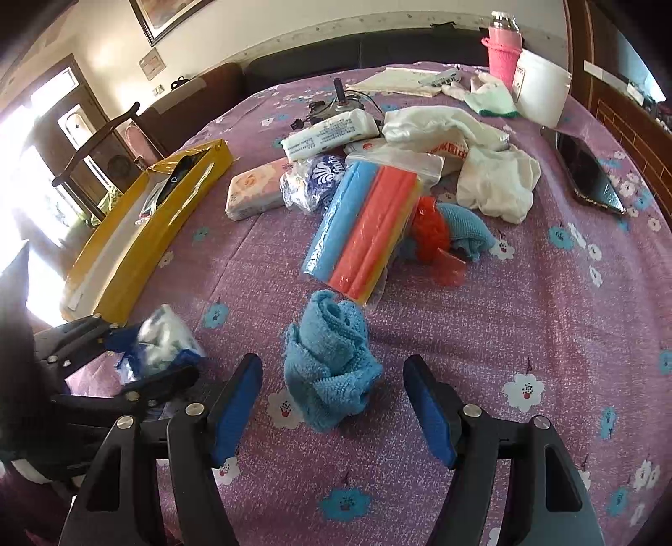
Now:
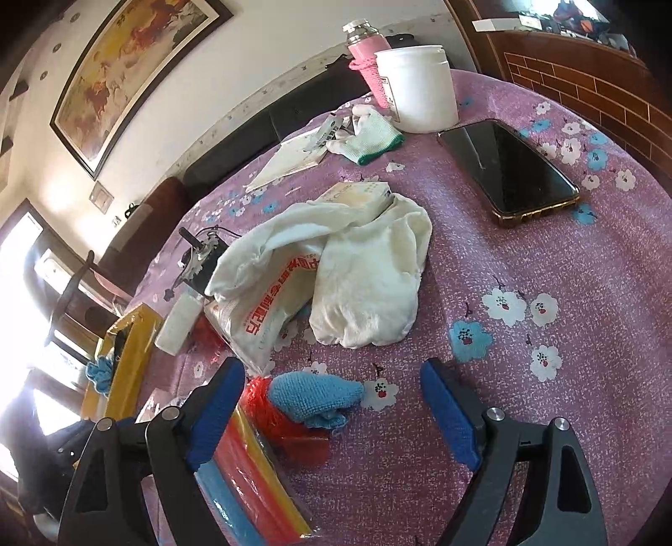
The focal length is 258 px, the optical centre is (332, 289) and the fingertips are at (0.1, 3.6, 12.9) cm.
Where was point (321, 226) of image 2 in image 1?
[473, 134]
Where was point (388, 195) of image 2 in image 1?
[507, 142]
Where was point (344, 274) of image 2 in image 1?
[491, 167]
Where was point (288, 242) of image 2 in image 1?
[459, 128]
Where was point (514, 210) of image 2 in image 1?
[586, 195]
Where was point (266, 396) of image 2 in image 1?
[437, 209]
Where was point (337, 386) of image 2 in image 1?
[485, 227]
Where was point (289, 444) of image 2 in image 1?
[438, 259]
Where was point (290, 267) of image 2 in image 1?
[440, 147]
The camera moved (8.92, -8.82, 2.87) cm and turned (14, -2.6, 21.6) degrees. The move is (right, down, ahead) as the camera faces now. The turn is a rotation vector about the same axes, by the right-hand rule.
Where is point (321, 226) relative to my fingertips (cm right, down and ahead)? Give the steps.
Match in image 1: (473, 134)
Lens distortion: too large to triangulate
Depth ≈ 17.4 cm
Right of the camera = (x - centre x) * depth / focal length = (321 - 332) * 17.4 / 258 = -0.7 cm
Down from the camera = (y - centre y) * depth / focal length = (226 - 289) * 17.4 / 258 = -4.2 cm
From the fingertips = (right, down, depth) - fingertips = (-0.7, -4.2, 17.4) - (0.1, 3.6, 12.9) = (-0.8, -7.8, 4.5) cm
Between the fingers? no
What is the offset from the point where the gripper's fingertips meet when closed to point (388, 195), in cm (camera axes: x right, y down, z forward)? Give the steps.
Match in image 1: (507, 142)
Lens distortion: too large to triangulate
Depth ≈ 20.0 cm
Right of the camera ≈ 4.6 cm
Down from the camera ≈ -7.8 cm
From the fingertips = (right, down, depth) - fingertips = (4.6, -7.8, 20.0) - (0.1, 3.6, 12.9) = (4.5, -11.4, 7.1) cm
Between the fingers? no
